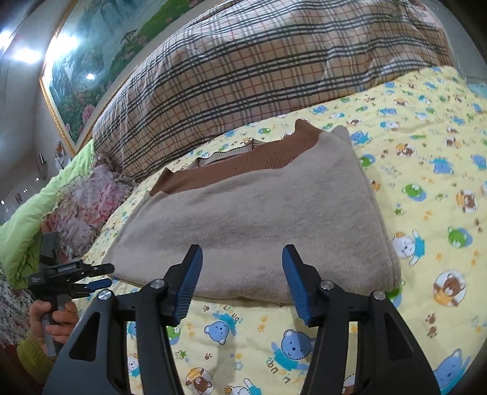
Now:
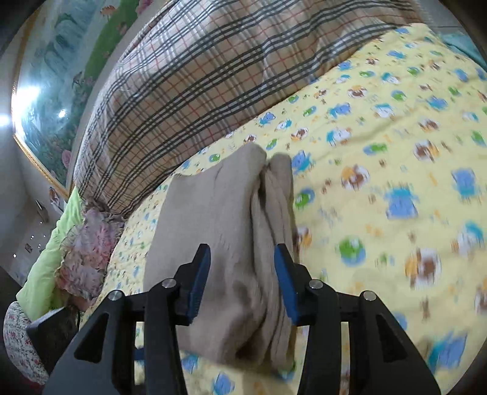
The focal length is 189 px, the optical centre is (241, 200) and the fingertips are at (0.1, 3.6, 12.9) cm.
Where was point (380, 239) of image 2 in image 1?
[433, 184]
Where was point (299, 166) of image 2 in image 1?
[358, 140]
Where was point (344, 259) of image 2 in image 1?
[410, 196]
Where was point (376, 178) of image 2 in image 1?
[421, 152]
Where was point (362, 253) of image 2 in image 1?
[423, 192]
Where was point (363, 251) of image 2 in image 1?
[423, 191]
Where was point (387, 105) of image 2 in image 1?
[424, 114]
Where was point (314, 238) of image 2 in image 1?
[382, 184]
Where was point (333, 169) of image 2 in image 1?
[388, 144]
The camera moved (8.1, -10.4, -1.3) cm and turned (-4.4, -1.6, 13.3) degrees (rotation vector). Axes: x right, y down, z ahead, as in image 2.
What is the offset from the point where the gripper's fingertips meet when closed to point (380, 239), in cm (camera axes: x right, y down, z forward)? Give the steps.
Match in image 1: (433, 184)
Lens distortion: too large to triangulate
Estimated depth ≈ 12.2 cm
Right of the camera ≈ 11.4 cm
Down from the camera ≈ 3.2 cm
From the fingertips = (right, down, depth) - fingertips = (11.4, 3.2, 12.2) - (0.1, 3.6, 12.9) = (11.3, -0.4, -0.7) cm
If I closed now, would that point be between the fingertips? no
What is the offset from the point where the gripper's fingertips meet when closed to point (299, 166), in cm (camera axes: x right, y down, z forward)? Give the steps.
Match in image 1: (358, 140)
Lens distortion: too large to triangulate
Estimated depth ≈ 23.7 cm
Right of the camera ≈ 7.5 cm
Down from the camera ≈ -4.5 cm
From the fingertips = (right, down, depth) - fingertips = (7.5, -4.5, 23.7) - (0.1, 3.6, 12.9) = (7.4, -8.1, 10.8) cm
If I closed now, would that point be between the fingertips? no
